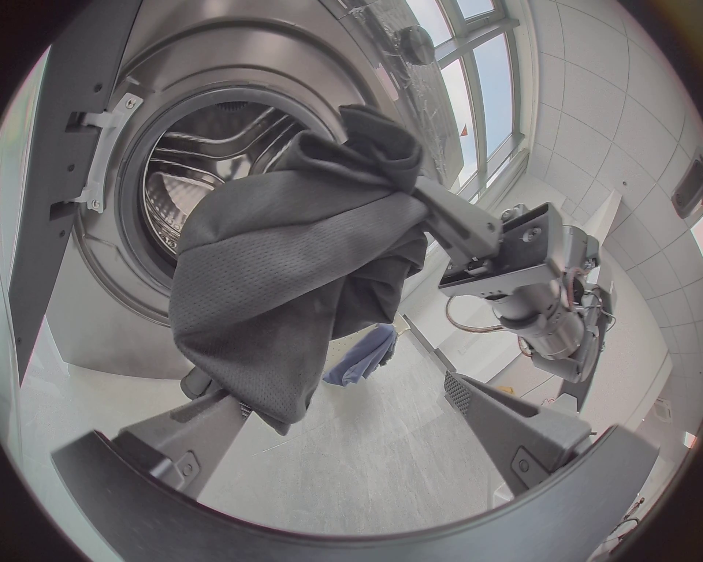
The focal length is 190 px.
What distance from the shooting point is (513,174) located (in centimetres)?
178.5

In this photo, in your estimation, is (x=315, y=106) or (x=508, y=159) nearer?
(x=315, y=106)

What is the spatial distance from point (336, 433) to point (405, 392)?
728 mm

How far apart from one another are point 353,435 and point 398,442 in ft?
0.94

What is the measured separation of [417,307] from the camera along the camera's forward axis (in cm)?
239.4

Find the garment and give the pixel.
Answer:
(293,271)

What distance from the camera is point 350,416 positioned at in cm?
68.1

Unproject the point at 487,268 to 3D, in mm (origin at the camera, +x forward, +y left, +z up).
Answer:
(109, -90, 8)

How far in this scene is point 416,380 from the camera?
1.38m

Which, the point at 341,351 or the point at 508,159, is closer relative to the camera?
the point at 341,351

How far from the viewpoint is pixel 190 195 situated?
1.186ft

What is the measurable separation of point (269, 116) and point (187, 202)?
0.965 ft

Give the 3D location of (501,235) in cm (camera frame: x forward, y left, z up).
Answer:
(10.5, -10.0, 3.0)

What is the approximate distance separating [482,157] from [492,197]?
0.54 meters

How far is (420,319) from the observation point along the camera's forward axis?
2.35m

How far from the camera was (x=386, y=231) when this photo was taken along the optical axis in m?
0.09

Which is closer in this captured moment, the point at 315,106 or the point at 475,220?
the point at 475,220

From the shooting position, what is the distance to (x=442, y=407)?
125.5cm
